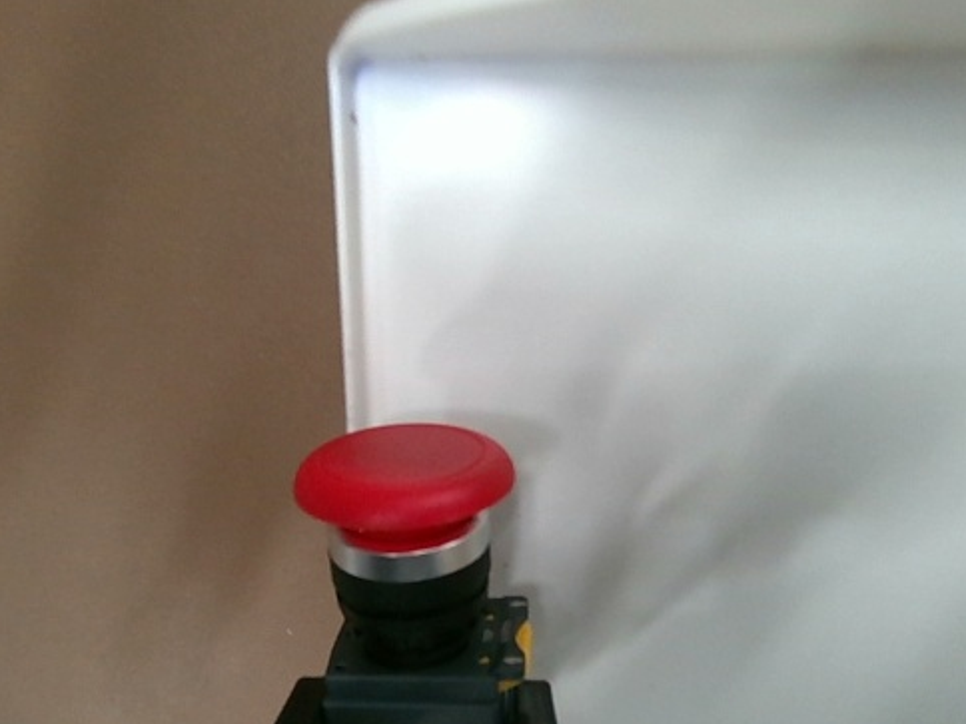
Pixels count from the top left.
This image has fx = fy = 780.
> Test: the red-capped button width greater than 0.88 inches? Return a boolean.
True
